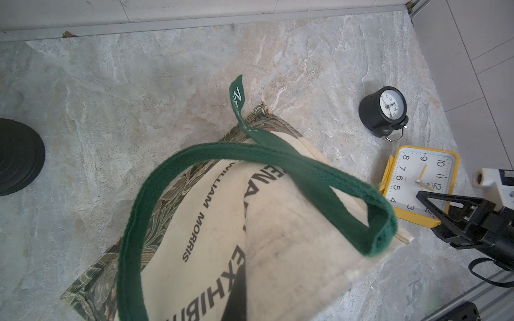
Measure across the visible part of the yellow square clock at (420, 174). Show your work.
True size ≈ 15.9 cm
Endpoints: (406, 220), (429, 148)
Size in pixels = sqrt((429 - 406)^2 + (220 - 148)^2) = 76 px
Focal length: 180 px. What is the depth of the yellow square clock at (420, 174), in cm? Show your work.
Distance from the camera = focal length * true size / size in pixels = 180 * 15.9 / 76 = 37.7 cm
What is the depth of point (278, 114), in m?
0.382
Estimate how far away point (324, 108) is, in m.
0.410
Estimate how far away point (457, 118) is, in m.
0.492
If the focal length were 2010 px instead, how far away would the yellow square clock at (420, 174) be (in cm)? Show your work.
Distance from the camera = focal length * true size / size in pixels = 2010 * 15.9 / 76 = 420.5 cm
